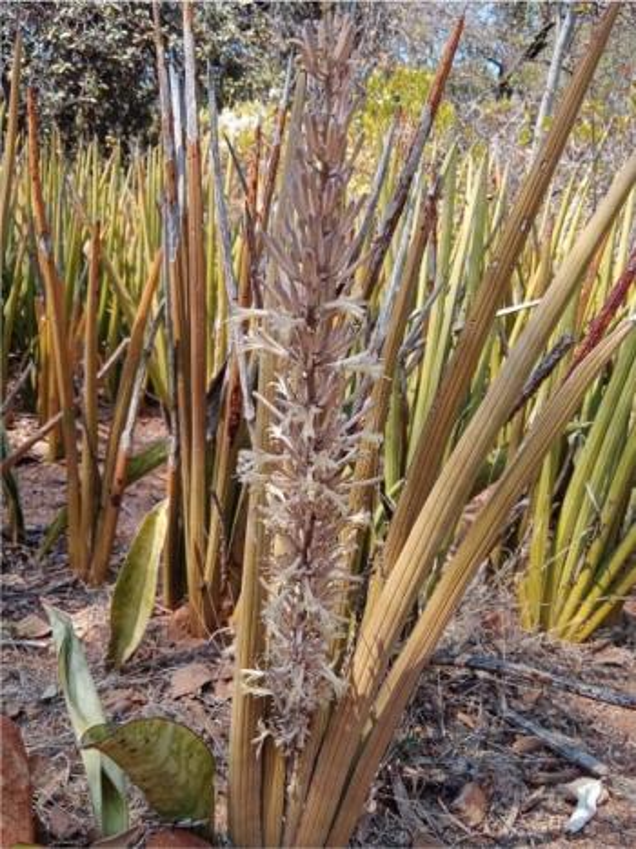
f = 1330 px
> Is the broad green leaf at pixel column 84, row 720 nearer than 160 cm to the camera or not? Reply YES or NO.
YES
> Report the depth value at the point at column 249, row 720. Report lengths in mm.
969
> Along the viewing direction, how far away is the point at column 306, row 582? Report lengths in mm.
898
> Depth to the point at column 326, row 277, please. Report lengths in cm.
79.9
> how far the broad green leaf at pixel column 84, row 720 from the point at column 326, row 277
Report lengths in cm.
43.5
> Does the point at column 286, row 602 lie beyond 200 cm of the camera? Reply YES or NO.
NO
